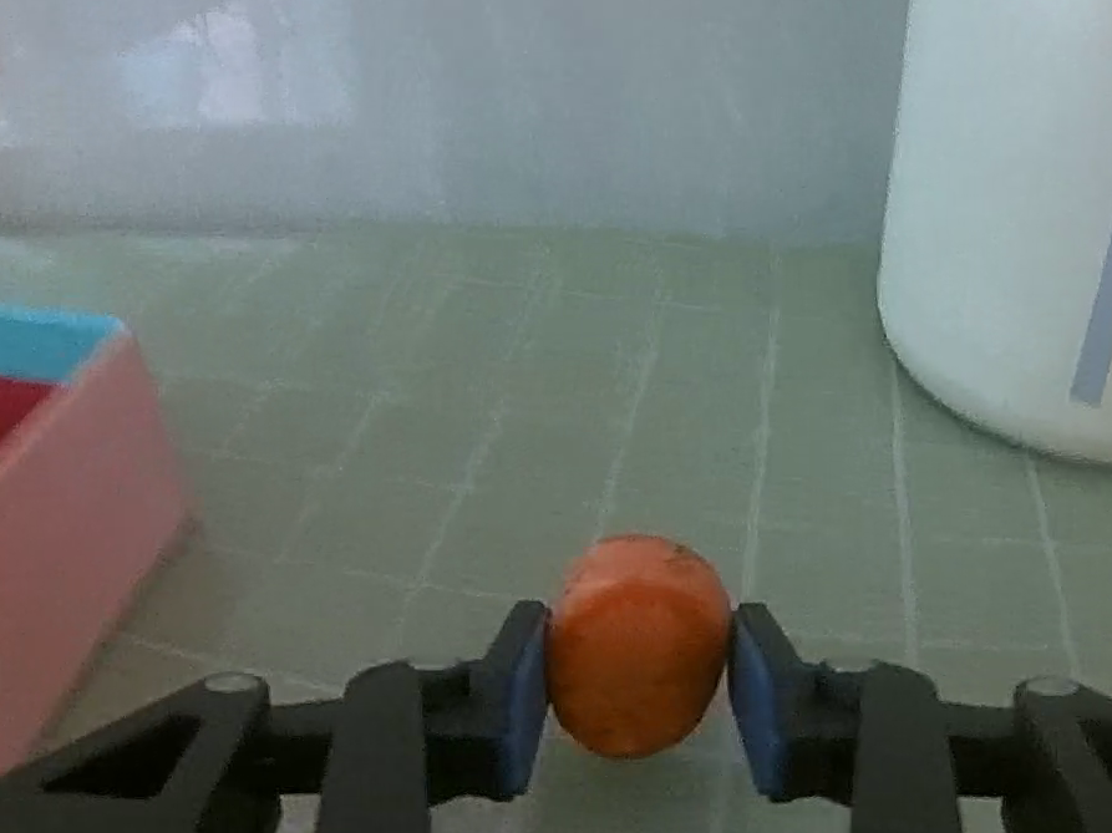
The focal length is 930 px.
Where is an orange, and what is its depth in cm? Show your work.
Location: (638, 636)
Endpoints: (620, 759), (654, 537)
Apparent span = √((654 − 620)² + (759 − 537)²) = 225 px
Real span ≈ 3.2 cm
Depth = focal length × real span ÷ apparent span = 930 × 3.2 ÷ 225 = 13.2 cm
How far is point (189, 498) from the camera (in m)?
0.217
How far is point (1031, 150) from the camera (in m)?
0.198
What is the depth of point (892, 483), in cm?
23.2
